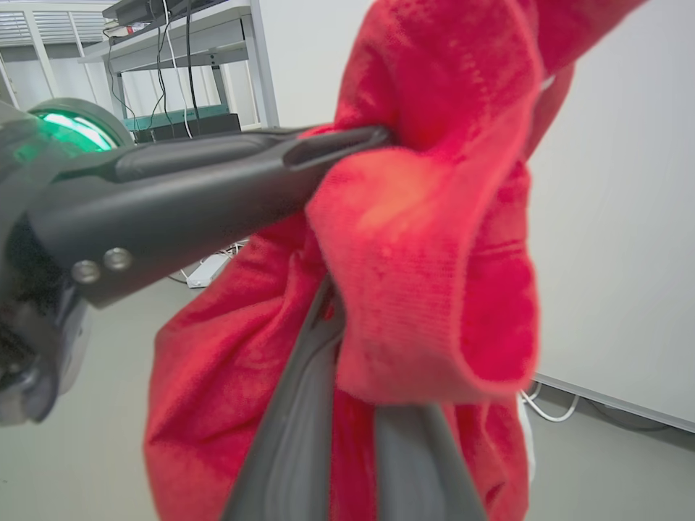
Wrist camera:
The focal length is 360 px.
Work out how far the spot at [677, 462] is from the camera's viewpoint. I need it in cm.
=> ~54.4 centimeters
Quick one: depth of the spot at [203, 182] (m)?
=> ~0.079 meters
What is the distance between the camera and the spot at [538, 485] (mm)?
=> ~544 millimeters
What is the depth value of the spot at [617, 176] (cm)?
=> ~44.6 centimeters
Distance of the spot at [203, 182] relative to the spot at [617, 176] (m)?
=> ~0.541 meters
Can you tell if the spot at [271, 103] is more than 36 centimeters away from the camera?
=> yes
